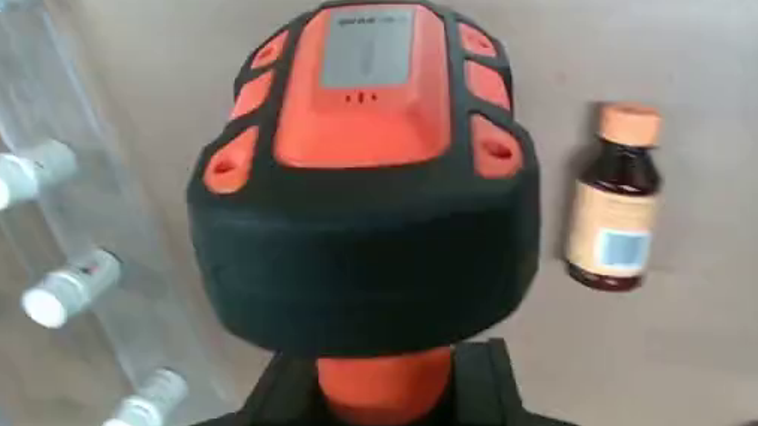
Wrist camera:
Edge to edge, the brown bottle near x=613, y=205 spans 0.044 m.
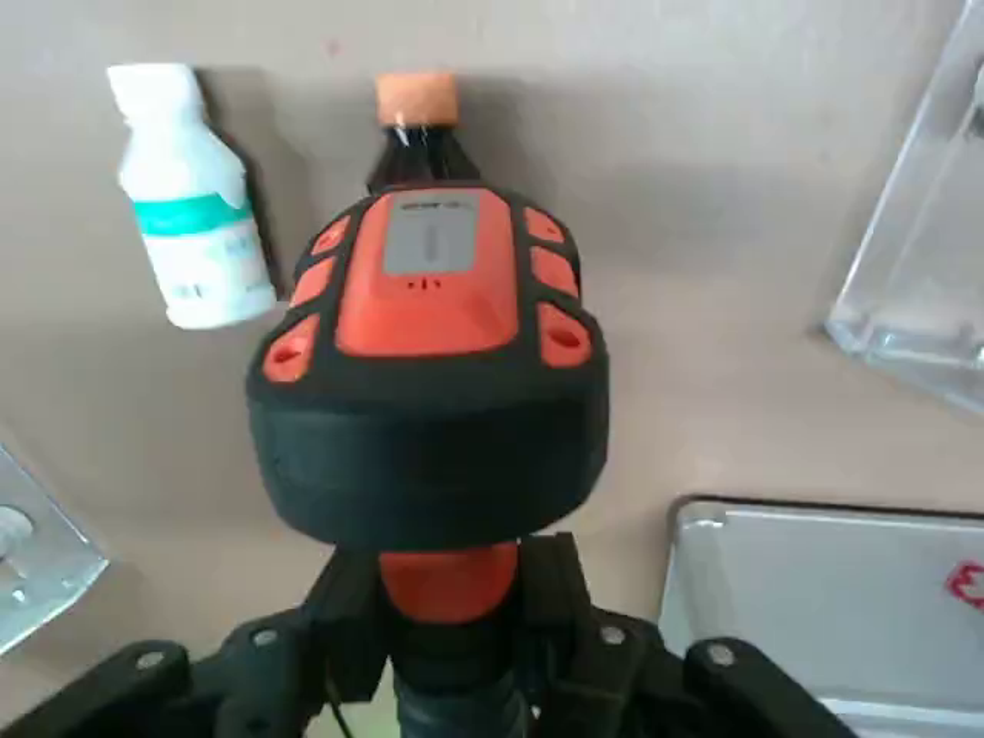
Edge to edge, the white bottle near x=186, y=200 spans 0.042 m.
